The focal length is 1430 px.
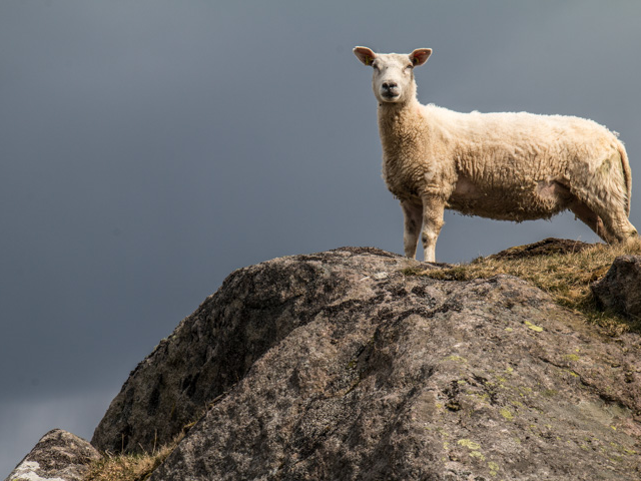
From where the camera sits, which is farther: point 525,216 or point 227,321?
point 525,216

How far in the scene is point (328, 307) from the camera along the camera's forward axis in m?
13.7

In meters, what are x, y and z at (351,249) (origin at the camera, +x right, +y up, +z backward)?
(0.37, -0.10, -17.22)

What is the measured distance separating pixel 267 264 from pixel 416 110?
850 cm

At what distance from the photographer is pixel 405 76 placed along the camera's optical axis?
78.6 ft

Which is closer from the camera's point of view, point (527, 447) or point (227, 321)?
point (527, 447)

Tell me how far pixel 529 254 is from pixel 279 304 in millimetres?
7721

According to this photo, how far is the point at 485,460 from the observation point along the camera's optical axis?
27.4 ft

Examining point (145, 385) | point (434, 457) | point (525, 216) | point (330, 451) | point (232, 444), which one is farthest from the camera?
point (525, 216)

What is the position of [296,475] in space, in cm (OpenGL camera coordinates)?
(-17, -165, -1003)

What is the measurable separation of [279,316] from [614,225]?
1123cm

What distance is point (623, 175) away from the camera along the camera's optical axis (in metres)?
25.1

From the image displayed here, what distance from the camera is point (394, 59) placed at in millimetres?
24073

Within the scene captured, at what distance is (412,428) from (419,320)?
9.81ft

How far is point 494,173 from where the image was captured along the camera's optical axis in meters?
23.8

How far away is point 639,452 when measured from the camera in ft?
30.1

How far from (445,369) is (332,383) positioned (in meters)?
1.85

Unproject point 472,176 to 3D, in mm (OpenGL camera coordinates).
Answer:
(2523, 1058, -23740)

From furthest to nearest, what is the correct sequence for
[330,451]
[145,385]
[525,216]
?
[525,216] > [145,385] > [330,451]

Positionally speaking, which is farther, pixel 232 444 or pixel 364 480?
pixel 232 444

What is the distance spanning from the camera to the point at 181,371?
55.7 ft

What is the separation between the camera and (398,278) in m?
14.4

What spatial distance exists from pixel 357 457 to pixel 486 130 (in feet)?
50.2
